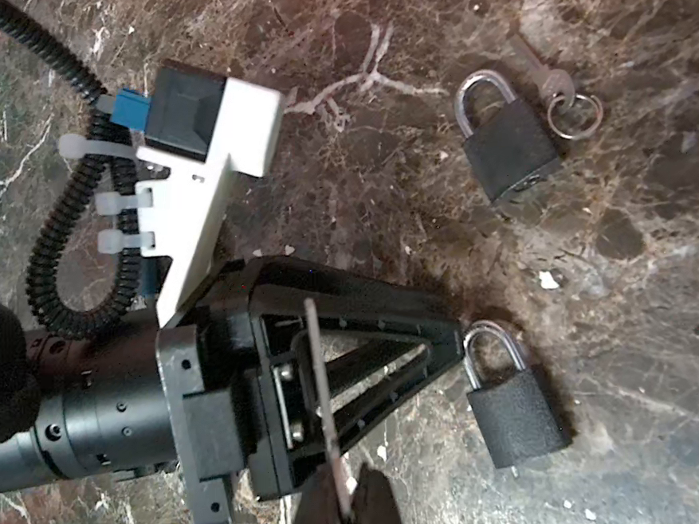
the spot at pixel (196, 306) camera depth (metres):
0.19
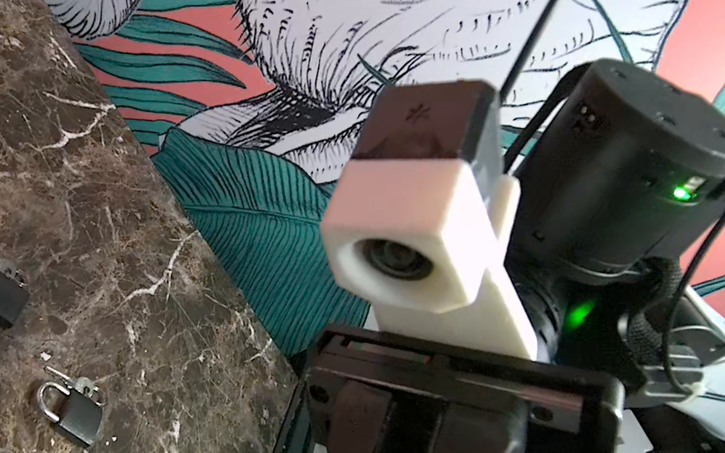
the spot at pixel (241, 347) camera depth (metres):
0.59
